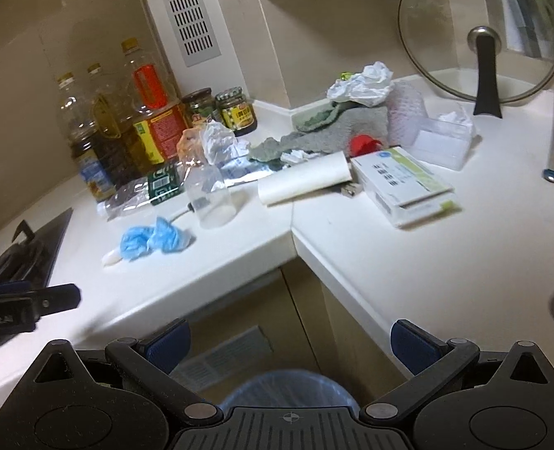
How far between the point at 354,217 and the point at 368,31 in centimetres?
40.0

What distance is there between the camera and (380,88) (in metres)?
0.377

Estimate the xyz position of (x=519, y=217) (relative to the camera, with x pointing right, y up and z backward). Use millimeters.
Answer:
(252, 13, -254)

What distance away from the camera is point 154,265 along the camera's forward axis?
35.9 centimetres

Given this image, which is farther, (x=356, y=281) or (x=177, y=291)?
(x=177, y=291)

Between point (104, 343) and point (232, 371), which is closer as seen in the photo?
point (104, 343)

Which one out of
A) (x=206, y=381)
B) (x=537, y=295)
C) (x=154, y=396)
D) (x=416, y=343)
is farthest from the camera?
(x=206, y=381)

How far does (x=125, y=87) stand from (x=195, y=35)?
189 mm

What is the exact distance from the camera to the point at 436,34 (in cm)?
53.4

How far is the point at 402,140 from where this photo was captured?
0.404 metres

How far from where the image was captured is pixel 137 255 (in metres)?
0.387

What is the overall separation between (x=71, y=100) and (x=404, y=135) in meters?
0.570

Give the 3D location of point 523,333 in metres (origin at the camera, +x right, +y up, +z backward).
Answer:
(0.179, -0.076, -0.164)

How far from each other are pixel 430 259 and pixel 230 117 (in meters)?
0.516

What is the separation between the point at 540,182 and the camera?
0.934 feet

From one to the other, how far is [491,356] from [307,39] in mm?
521

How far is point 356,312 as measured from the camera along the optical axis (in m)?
0.251

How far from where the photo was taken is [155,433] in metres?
0.046

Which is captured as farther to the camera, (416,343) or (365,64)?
(365,64)

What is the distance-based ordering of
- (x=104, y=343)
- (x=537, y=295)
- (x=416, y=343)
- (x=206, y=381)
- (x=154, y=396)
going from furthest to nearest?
(x=206, y=381)
(x=104, y=343)
(x=537, y=295)
(x=416, y=343)
(x=154, y=396)

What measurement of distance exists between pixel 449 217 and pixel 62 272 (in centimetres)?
56.3

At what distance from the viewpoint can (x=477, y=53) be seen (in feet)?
1.307

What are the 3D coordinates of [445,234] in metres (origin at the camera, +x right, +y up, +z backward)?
(0.161, -0.007, -0.267)
